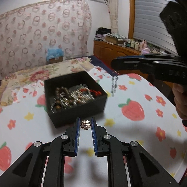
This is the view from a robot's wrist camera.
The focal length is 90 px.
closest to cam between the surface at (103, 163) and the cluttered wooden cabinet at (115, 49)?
The surface at (103, 163).
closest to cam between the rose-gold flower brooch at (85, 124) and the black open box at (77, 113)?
The rose-gold flower brooch.
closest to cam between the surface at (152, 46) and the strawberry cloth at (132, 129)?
The strawberry cloth at (132, 129).
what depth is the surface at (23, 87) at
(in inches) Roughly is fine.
26 in.
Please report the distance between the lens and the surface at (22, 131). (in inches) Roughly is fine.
6 in.
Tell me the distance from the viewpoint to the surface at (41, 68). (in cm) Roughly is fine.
104 cm.
